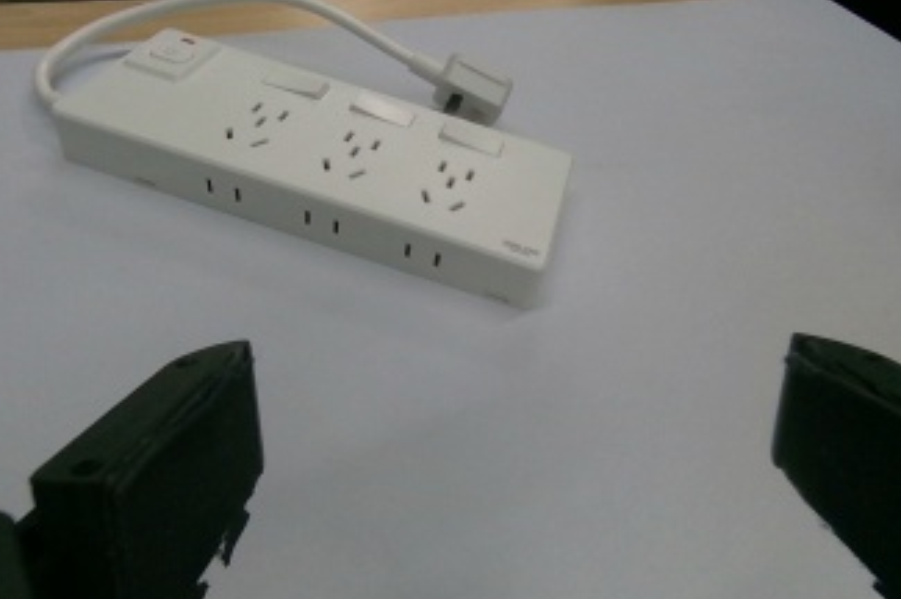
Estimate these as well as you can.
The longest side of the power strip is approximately 21.3 cm.
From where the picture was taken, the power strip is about 25.3 cm away.
